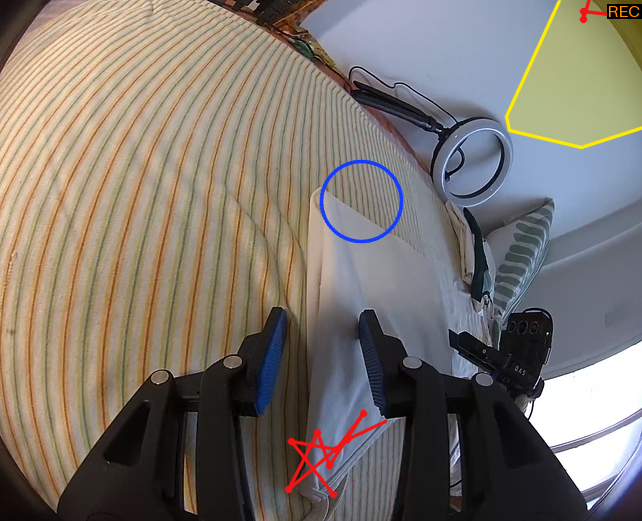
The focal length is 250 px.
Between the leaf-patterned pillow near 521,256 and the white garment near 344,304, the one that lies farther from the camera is the leaf-patterned pillow.
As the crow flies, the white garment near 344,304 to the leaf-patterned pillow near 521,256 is 90.7 centimetres.
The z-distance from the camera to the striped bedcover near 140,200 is 8.7 centimetres.
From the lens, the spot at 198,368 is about 8.6 centimetres away.
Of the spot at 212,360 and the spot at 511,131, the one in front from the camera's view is the spot at 212,360.
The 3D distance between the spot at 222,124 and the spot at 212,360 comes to 13.5 centimetres.
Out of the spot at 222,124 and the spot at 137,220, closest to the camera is the spot at 137,220.
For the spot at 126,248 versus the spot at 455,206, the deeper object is the spot at 455,206.
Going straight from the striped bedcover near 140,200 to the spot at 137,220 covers 1.0 centimetres.
